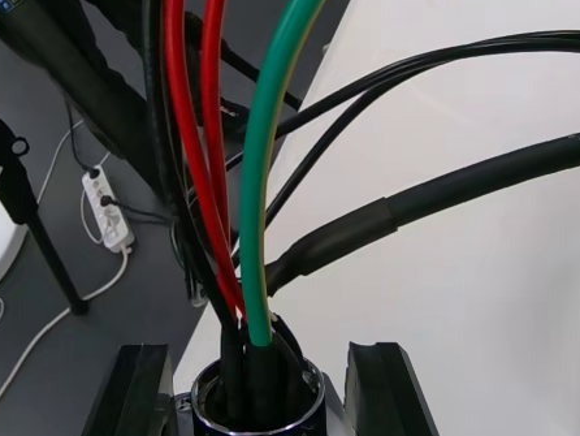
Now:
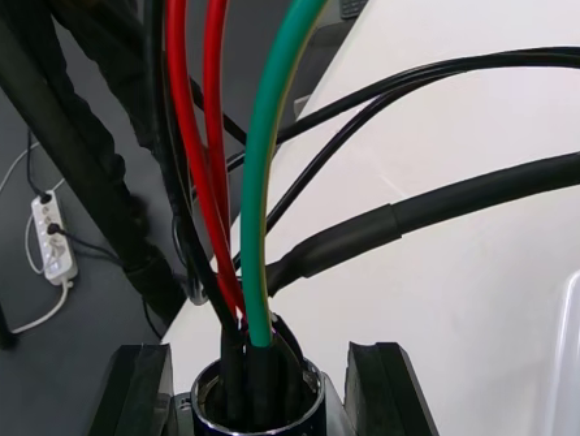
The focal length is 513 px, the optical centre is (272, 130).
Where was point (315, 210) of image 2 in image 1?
[354, 137]
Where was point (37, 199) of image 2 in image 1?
[86, 175]
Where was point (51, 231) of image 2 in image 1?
[104, 202]
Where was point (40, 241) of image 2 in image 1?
[95, 213]
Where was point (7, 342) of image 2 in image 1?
[79, 309]
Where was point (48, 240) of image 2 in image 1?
[103, 211]
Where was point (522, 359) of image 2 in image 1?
[575, 251]
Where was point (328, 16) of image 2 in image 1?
out of view
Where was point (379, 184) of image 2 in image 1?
[415, 103]
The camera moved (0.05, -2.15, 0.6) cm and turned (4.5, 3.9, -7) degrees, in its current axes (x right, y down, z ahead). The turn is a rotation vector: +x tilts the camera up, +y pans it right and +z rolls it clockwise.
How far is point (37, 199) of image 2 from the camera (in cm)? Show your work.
In image 1: (86, 175)
Lens distortion: small
Corrected for the turn = (86, 175) rotated by (-4.5, -3.9, 7) degrees = (37, 192)
Parallax in y = 192 - 199 = -7 px, too small to triangulate
Depth ≈ 127.0 cm
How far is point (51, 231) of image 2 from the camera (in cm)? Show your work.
In image 1: (104, 202)
Lens distortion: small
Corrected for the turn = (104, 202) rotated by (-4.5, -3.9, 7) degrees = (52, 222)
Parallax in y = 222 - 231 = -9 px, too small to triangulate
Depth ≈ 119.6 cm
